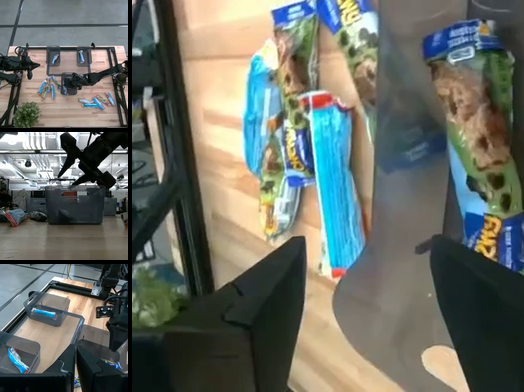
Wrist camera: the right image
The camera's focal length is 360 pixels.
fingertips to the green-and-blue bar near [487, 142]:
7.7 centimeters.
